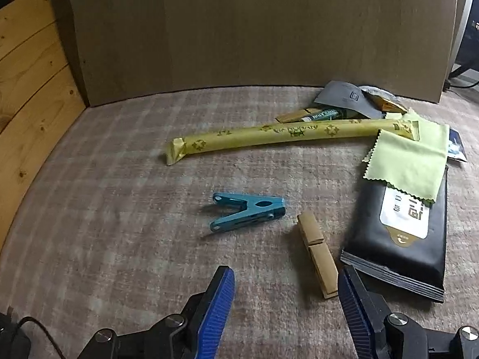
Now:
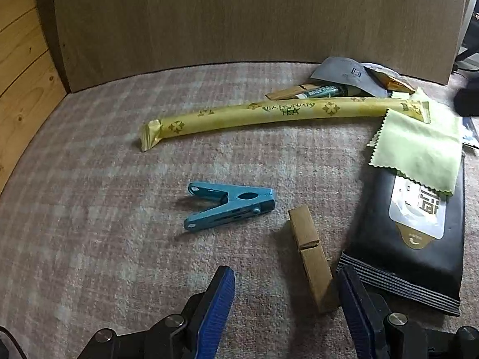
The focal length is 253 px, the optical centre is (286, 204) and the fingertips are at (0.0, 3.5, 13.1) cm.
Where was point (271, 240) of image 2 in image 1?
[283, 240]
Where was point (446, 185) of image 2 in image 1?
[429, 193]
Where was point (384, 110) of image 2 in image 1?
[377, 130]
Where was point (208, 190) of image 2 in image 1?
[230, 199]
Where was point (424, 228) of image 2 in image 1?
[410, 229]
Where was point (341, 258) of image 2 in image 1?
[341, 254]
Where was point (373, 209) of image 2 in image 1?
[366, 214]
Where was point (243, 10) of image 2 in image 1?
[255, 37]
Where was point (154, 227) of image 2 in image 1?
[183, 229]
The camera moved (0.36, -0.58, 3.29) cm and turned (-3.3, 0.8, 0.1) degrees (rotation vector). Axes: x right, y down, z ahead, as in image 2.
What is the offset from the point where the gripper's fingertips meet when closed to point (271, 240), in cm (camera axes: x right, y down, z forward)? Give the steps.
Same point in image 1: (283, 240)
Lens distortion: small
With the camera's turn undone = (283, 240) rotated by (3.3, -0.8, -0.1) degrees = (280, 225)
Disparity in y = 225 - 240 = -15 px
Pixels from centre = 225 - 204 = 21 px
Depth = (focal length * move down - pixels from centre * move ahead) / disparity = (253 * (-0.58) - 21 * 3.29) / (-15) = (-146.74 - 69.09) / (-15) = -215.83 / (-15) = 14.4 cm
Right of the camera = (x - centre x) * depth / focal length = (271 - 286) * 14.4 / 253 = -0.9 cm
Down from the camera = (y - centre y) * depth / focal length = (240 - 204) * 14.4 / 253 = 2.0 cm
Offset = (right, down, depth) - fingertips = (-0.9, 2.0, 14.4) - (0.0, 3.5, 13.1) = (-0.9, -1.5, 1.3) cm
Would the fingertips close on that exact spot? no
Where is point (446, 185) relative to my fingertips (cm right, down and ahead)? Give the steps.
Same point in image 1: (429, 193)
Lens distortion: too large to triangulate
Depth by eye: about 14.7 cm
Right of the camera: about 11.0 cm
Down from the camera: about -1.3 cm
Offset = (right, down, depth) - fingertips = (11.0, -1.3, 14.7) - (0.0, 3.5, 13.1) = (11.0, -4.8, 1.6) cm
Would the fingertips close on that exact spot? no
